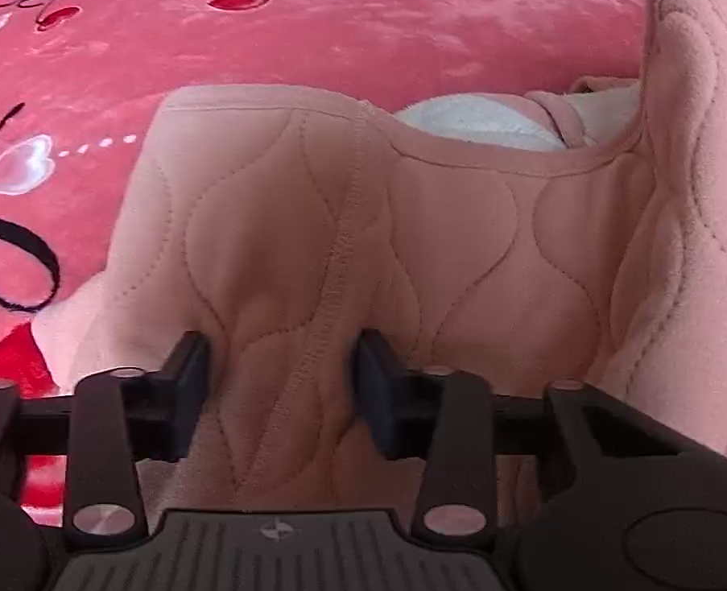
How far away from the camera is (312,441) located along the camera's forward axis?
13.6 centimetres

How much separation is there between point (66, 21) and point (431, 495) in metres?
0.47

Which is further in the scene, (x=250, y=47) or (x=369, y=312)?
(x=250, y=47)

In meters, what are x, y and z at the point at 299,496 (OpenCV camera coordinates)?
(-0.014, 0.047, 0.133)

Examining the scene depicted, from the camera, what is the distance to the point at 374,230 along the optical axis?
0.15m

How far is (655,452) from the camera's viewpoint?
0.08 metres

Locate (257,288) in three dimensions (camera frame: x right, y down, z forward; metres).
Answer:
(-0.025, -0.001, 0.140)

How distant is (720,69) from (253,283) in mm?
123

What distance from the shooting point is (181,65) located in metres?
0.33

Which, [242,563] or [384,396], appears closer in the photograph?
[242,563]

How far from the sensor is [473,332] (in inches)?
6.12

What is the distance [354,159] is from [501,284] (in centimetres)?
5.1

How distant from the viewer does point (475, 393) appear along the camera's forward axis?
3.92 inches

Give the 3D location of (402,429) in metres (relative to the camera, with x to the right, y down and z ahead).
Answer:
(0.007, 0.024, 0.107)

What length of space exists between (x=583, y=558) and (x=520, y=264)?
0.11 meters

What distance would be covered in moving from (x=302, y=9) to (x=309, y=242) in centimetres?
27.2

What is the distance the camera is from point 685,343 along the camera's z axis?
107 millimetres

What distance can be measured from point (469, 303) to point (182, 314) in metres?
0.07

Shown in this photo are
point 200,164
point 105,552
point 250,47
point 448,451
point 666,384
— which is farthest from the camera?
point 250,47

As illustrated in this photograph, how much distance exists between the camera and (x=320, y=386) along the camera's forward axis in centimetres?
13.8

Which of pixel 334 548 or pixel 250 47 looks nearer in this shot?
pixel 334 548

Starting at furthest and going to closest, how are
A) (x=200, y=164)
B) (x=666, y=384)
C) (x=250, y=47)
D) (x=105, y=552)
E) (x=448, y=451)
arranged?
(x=250, y=47) > (x=200, y=164) > (x=666, y=384) > (x=448, y=451) > (x=105, y=552)

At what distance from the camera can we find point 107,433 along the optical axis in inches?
3.17
